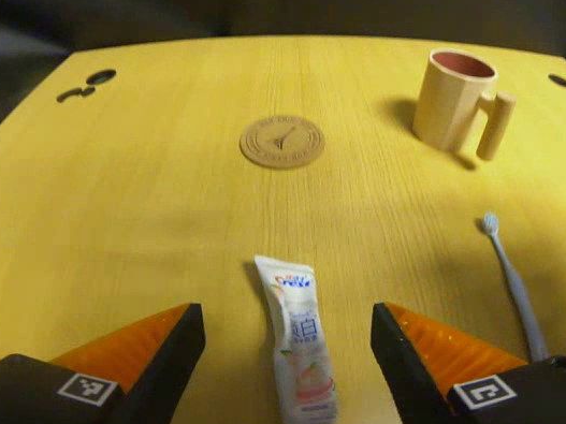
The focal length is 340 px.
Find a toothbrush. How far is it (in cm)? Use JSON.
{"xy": [514, 283], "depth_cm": 22.9}
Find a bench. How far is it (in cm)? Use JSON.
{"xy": [120, 216], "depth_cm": 28.9}
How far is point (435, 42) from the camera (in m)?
0.57
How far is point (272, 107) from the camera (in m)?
0.42
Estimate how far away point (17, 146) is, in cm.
35.4
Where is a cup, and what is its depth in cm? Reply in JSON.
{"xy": [454, 101], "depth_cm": 32.0}
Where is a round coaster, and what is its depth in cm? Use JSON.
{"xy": [281, 142], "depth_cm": 37.2}
